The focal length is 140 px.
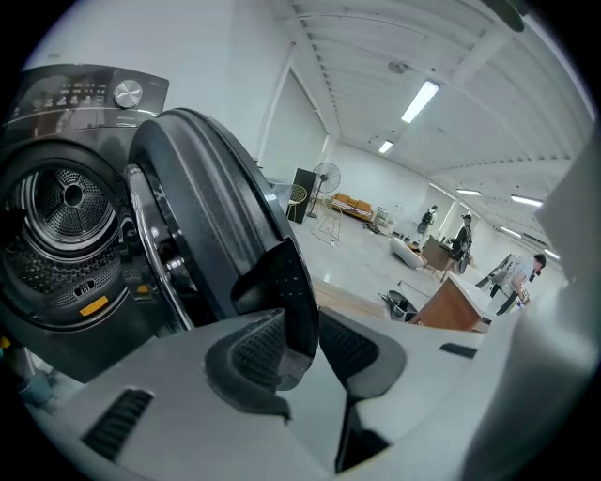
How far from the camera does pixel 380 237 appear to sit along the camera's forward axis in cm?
403.2

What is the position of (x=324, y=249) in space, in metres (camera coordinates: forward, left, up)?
(2.141, -0.369, -0.151)

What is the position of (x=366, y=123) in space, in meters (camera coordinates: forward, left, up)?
(2.848, -1.727, 3.034)

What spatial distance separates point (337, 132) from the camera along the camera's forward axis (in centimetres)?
415.1

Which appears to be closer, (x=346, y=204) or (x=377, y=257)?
(x=377, y=257)

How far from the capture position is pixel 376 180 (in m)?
4.667

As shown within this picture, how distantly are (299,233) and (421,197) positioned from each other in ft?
16.958

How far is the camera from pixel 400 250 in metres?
2.743

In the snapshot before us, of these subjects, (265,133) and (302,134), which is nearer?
(265,133)

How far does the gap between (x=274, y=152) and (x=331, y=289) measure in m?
2.194

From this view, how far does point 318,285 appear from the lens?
1.218 meters

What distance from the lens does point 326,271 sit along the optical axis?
1618 mm

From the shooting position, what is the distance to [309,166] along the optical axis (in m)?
3.856

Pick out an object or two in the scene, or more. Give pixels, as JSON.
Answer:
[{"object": "silver control knob", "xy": [127, 93]}, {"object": "perforated steel drum", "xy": [67, 203]}]

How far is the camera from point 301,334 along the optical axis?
0.096 m

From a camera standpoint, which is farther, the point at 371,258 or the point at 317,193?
the point at 317,193

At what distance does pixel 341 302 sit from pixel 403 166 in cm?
564.3

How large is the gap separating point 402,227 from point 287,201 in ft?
17.156
